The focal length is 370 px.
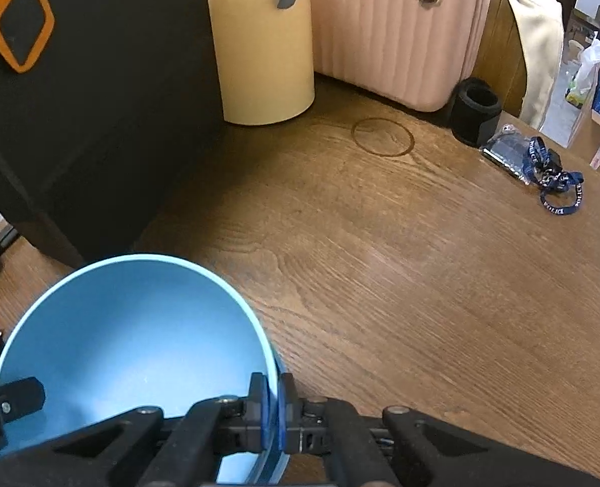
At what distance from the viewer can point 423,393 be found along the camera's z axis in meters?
0.271

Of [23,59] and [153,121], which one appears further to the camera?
[153,121]

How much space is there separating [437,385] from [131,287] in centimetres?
24.1

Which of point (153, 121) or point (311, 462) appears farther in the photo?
point (153, 121)

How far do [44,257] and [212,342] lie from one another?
30.0 cm

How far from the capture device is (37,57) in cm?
17.8

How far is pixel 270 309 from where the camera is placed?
1.036ft

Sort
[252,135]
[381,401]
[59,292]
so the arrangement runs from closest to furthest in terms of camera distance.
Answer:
[59,292]
[381,401]
[252,135]

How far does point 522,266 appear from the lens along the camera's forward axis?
1.108ft

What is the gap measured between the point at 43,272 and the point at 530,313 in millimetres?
510

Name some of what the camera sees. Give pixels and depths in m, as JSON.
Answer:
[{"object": "cream cylinder", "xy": [263, 32], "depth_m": 0.354}, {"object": "pink ribbed suitcase", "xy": [395, 27], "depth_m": 0.383}, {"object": "tall black bag", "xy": [67, 82], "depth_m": 0.213}, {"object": "blue lanyard", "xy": [556, 182], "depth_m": 0.388}]

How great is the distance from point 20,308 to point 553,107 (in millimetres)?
881

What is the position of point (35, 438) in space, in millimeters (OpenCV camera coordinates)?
(-131, 92, 132)

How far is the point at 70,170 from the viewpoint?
0.816 feet

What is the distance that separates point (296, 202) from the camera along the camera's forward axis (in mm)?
383

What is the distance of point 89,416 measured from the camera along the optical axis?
0.549ft

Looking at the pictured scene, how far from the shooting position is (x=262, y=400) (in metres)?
0.105

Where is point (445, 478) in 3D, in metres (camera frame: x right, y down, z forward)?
(0.027, 0.041, 0.054)
